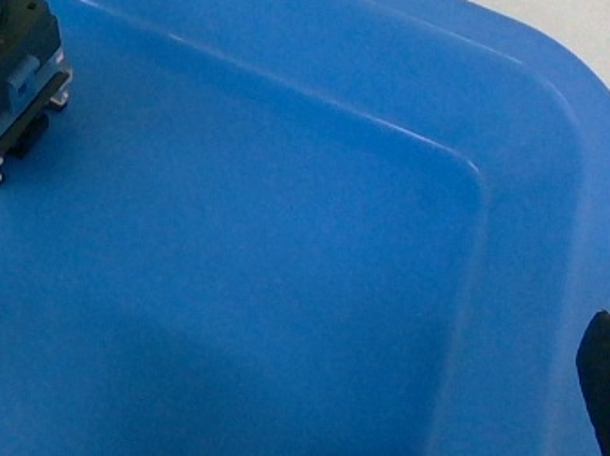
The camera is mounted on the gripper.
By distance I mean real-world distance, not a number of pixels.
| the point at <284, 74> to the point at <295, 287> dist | 57 mm |
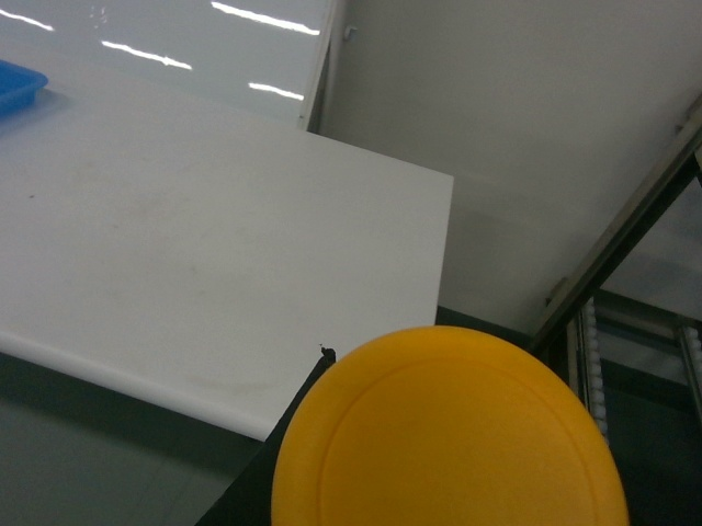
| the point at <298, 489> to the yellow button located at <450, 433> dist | 26 mm |
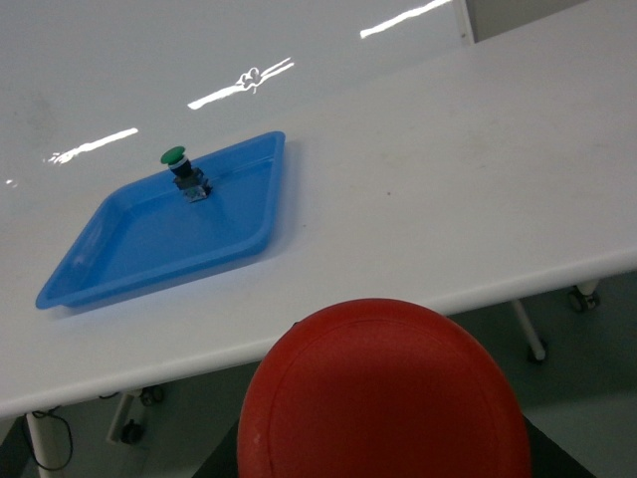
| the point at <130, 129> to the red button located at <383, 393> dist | 863 mm |
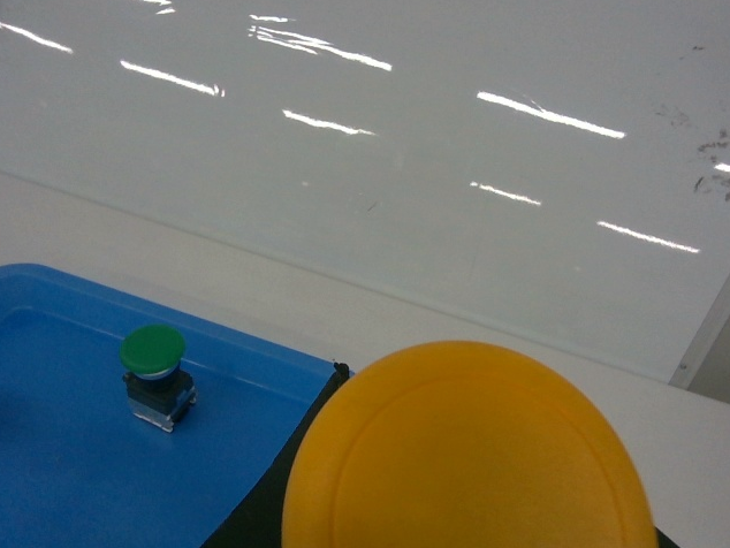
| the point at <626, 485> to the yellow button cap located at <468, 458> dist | 23 mm |
